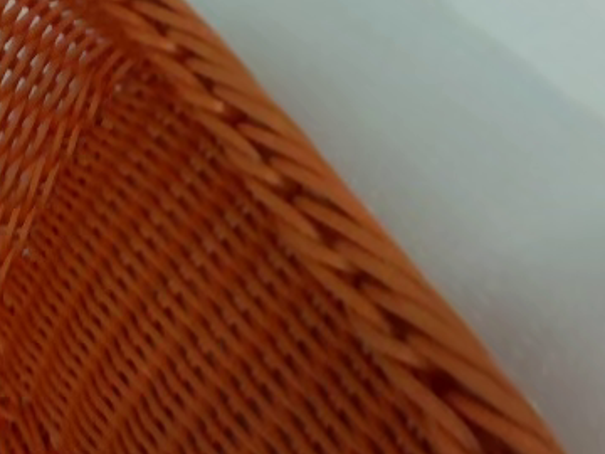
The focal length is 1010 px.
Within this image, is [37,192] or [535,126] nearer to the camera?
[535,126]

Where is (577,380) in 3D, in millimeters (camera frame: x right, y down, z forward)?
(69, 39, 262)

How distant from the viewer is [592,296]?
10.37 inches

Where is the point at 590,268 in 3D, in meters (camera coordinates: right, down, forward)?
(0.073, 0.011, 0.265)

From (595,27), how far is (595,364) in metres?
0.087

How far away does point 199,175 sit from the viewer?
0.341 m

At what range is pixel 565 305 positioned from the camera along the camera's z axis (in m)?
0.267

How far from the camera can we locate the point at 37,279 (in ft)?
1.258

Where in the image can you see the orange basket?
(105, 365)

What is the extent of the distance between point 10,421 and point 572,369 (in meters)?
0.212

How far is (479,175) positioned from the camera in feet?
0.946

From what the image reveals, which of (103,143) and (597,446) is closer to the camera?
(597,446)

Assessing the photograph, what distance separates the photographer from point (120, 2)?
9.88 inches

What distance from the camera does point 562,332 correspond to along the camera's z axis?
0.266 meters

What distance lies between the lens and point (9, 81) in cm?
36.2

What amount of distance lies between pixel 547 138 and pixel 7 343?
0.726 feet

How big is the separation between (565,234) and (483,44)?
2.41 inches
